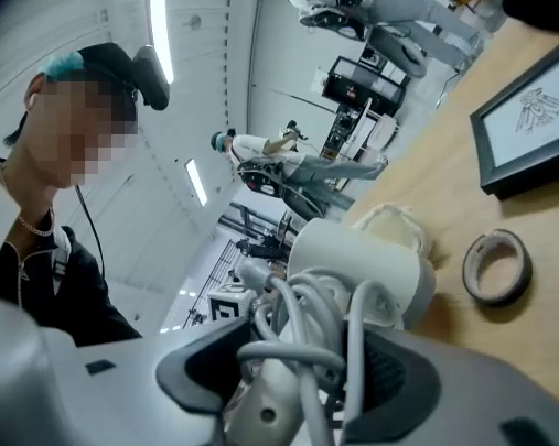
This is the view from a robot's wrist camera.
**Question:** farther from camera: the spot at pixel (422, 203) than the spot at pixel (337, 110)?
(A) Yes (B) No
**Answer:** B

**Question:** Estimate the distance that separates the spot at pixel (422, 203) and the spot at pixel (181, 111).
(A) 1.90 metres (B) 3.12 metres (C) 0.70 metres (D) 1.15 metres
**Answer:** B

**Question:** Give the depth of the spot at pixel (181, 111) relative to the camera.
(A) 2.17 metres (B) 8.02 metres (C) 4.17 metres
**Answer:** A

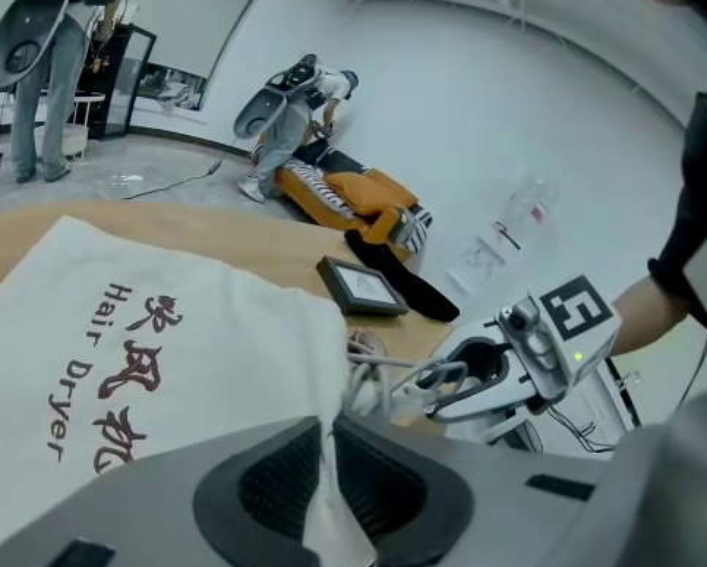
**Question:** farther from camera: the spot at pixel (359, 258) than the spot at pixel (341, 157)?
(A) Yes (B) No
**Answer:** B

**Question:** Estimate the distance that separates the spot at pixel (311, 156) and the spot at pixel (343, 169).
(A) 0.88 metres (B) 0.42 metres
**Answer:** B

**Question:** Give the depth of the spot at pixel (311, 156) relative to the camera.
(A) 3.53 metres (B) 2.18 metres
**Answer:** B

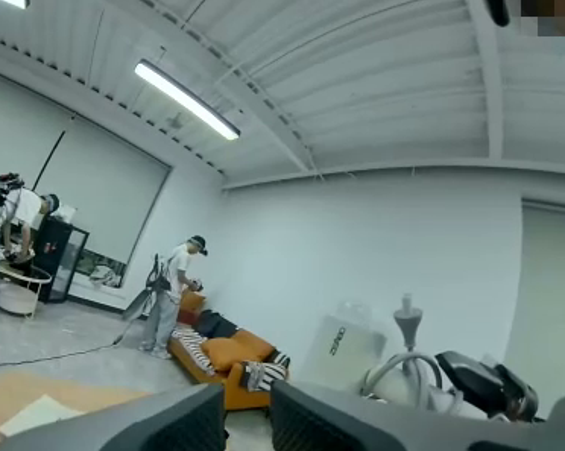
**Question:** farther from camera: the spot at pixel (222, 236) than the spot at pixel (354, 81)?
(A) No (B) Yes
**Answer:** B

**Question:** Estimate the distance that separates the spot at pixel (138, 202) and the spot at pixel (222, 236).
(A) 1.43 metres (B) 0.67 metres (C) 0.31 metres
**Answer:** A

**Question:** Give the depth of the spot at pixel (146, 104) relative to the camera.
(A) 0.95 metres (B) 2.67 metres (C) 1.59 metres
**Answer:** B

